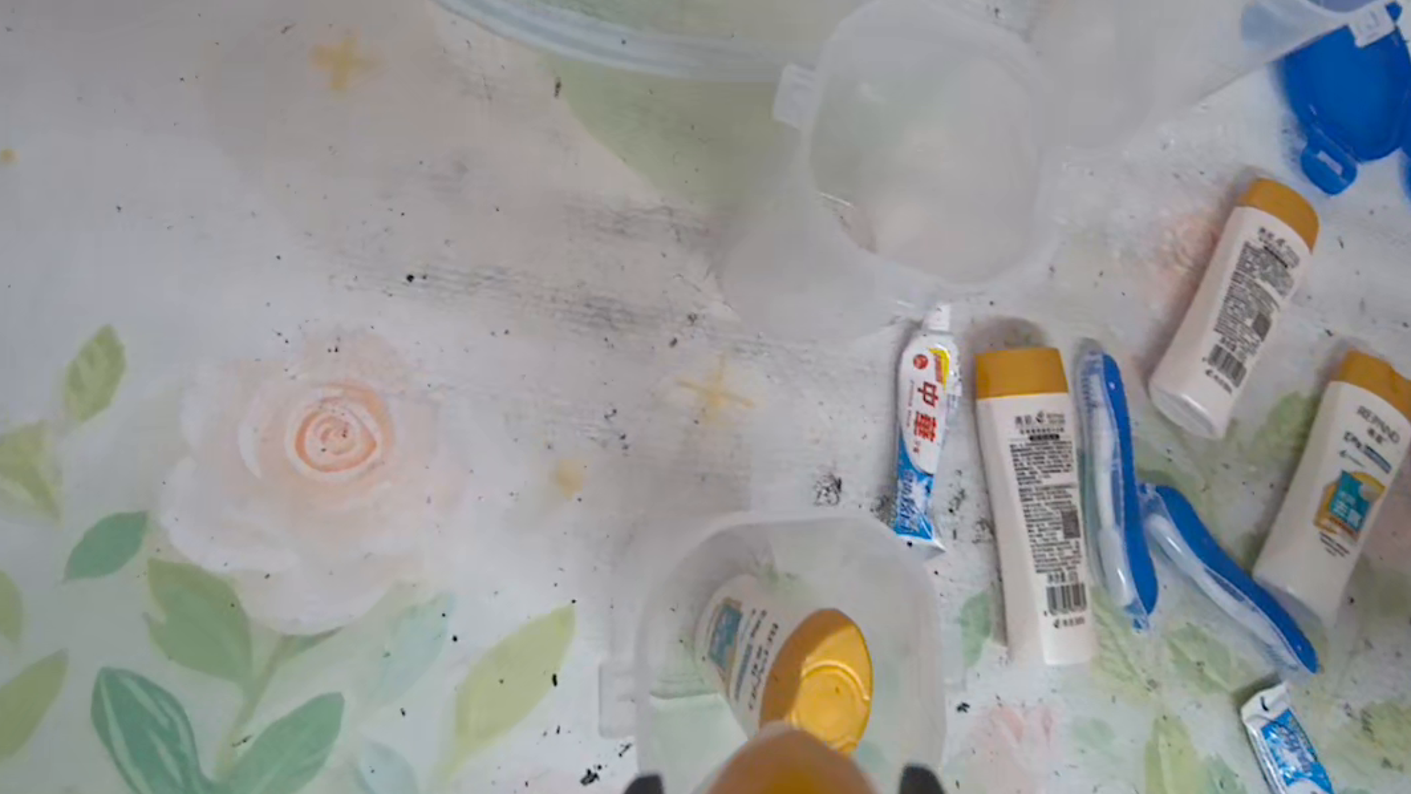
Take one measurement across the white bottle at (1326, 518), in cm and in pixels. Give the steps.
Real size ≈ 12.2 cm
Endpoints: (1290, 610), (1389, 364)
Apparent size = √((1389 - 1290)² + (610 - 364)²) = 265 px
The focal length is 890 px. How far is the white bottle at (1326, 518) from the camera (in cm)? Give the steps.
Depth = focal length × real size / apparent size = 890 × 12.2 / 265 = 41.0 cm
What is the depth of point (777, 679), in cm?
23.2
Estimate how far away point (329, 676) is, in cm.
30.4
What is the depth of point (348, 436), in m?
0.318
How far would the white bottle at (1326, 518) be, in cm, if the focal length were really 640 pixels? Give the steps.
Depth = focal length × real size / apparent size = 640 × 12.2 / 265 = 29.5 cm
